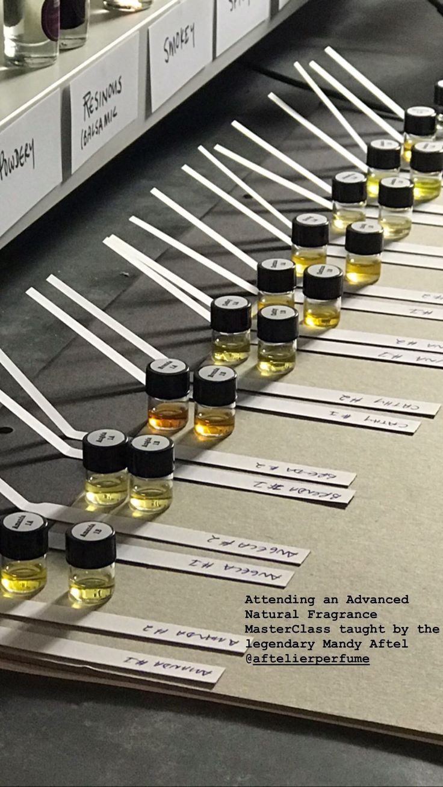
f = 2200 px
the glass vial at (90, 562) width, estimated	1.6 cm
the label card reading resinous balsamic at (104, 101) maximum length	6.5 cm
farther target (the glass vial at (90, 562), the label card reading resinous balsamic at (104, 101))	The label card reading resinous balsamic
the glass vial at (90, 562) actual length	2.8 cm
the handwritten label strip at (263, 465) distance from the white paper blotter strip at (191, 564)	7.5 cm
